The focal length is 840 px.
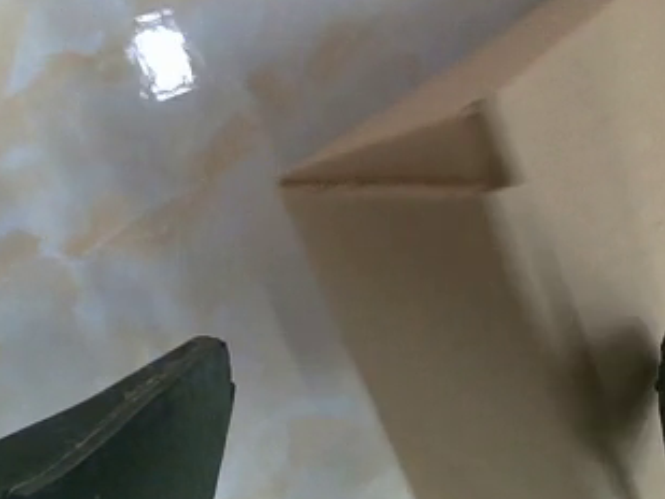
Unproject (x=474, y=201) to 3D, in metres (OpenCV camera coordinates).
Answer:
(0.021, -0.007, 0.122)

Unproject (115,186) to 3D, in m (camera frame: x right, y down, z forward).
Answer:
(-0.043, -0.013, 0.175)

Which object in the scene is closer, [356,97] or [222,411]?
[222,411]

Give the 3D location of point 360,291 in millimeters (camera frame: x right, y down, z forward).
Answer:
(5, 8, 154)

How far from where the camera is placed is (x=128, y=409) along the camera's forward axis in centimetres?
11.1

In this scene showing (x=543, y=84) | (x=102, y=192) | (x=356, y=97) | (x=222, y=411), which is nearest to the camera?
(x=543, y=84)

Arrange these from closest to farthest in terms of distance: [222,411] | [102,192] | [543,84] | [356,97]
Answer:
[543,84] → [222,411] → [102,192] → [356,97]

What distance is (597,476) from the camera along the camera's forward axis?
134 millimetres

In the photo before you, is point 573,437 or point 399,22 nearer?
point 573,437

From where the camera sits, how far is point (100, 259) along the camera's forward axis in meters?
0.17

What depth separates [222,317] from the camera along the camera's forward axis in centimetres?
19.0

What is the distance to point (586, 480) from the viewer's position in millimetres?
135

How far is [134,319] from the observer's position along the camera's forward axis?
0.18 meters

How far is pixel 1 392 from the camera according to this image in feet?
0.55

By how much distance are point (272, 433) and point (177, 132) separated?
0.238 feet

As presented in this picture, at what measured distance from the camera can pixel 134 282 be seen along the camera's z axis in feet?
0.58

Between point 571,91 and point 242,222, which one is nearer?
point 571,91

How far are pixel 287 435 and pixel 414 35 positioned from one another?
10.2 cm

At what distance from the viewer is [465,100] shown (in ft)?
0.41

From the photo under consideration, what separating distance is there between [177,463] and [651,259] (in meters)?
0.09

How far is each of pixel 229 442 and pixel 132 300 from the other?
0.133ft

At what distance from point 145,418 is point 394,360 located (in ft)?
0.19

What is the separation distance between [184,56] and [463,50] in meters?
0.08
